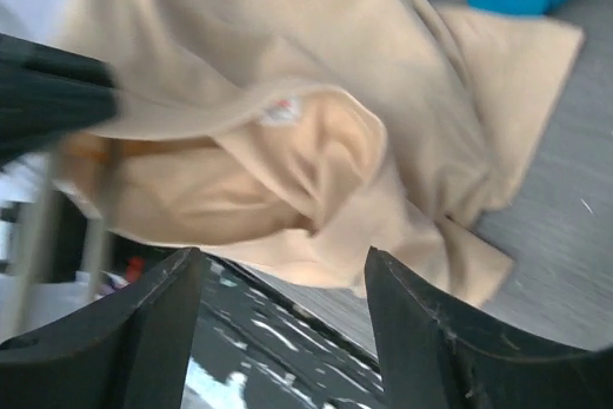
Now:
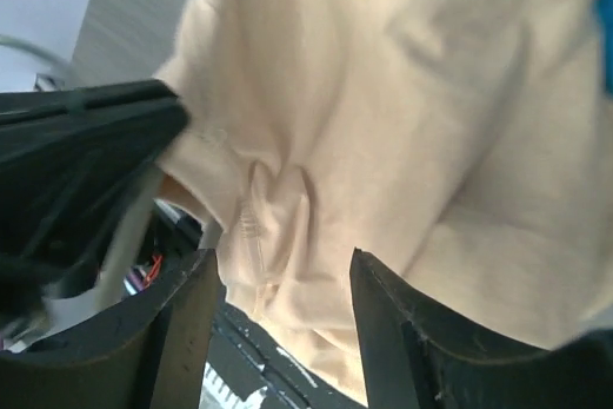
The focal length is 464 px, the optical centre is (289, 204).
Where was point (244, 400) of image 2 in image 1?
[224, 383]
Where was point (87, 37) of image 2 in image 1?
hidden
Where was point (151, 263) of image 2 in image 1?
[130, 267]
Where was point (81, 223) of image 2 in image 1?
moved
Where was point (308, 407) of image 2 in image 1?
[290, 373]
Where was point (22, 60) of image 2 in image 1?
hidden
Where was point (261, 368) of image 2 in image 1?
[242, 346]
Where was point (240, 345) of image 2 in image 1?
[220, 329]
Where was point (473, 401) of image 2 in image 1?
on the gripper
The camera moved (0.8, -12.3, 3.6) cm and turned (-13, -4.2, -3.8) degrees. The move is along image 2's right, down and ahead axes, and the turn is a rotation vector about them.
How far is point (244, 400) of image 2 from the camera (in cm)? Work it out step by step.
Match in image 1: (224, 383)
Lens distortion: small
Without the rotation = (224, 383) rotated by (13, 4.2, 3.8) degrees = (254, 266)
Shift in y = 266 - 400 = -134 px
Pixels from centre = 266 - 204 = 62 px
Depth = (focal length · move down - pixels from centre · move ahead) / shift = (464 · (-12.3) - 62 · 3.6) / (-134) = (-5707.2 - 223.2) / (-134) = -5930.4 / (-134) = 44.3 cm
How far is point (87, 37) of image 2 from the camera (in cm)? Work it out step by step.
Match in image 1: hidden, so can't triangulate
Depth by eye ≈ 57.6 cm
